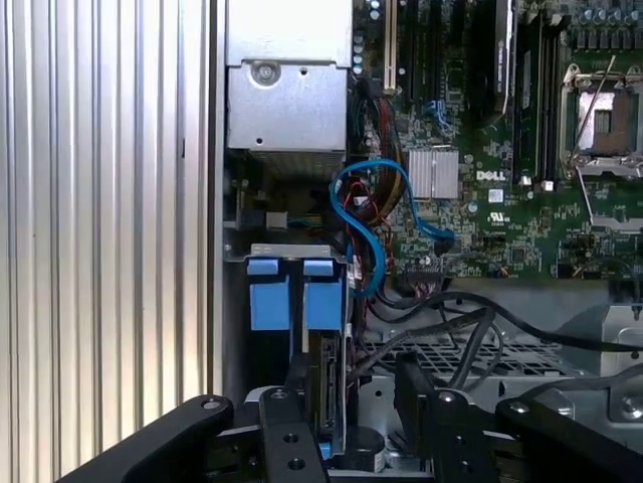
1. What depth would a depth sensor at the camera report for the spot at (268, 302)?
~22.1 cm
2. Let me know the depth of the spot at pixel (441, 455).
~8.7 cm
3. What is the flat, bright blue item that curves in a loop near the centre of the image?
A blue cable
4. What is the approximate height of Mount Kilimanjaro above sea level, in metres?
About 5,895 metres
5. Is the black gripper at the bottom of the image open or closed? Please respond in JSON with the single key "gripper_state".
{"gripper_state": "open"}
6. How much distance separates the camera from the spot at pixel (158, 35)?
~36.4 cm
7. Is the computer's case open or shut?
Open
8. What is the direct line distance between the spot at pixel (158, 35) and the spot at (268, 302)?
~29.3 cm
